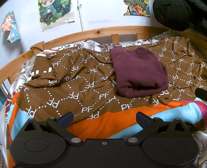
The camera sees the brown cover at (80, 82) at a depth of 33.2 cm.
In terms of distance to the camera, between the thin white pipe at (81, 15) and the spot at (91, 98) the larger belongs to the thin white pipe at (81, 15).
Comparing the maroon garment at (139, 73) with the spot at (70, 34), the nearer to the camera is the maroon garment at (139, 73).
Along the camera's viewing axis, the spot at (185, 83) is 29.2 cm out.
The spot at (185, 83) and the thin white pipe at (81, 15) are 71.4 cm apart.
